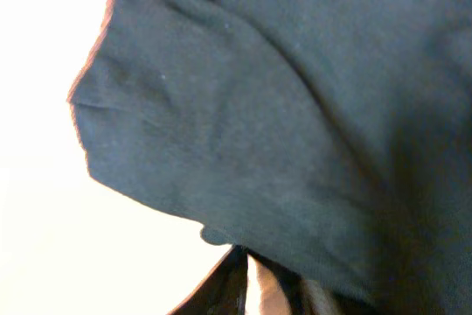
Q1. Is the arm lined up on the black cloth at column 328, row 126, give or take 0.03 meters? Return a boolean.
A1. false

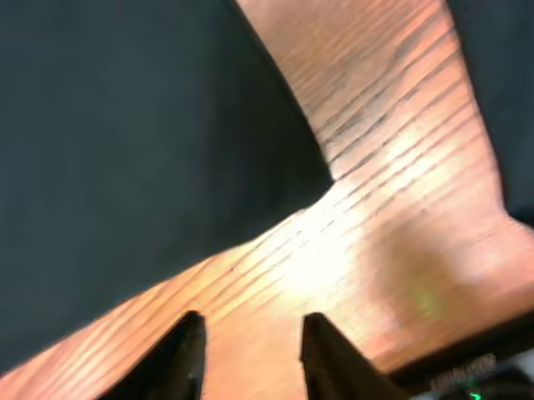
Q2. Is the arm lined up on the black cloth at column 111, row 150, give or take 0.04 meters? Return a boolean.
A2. false

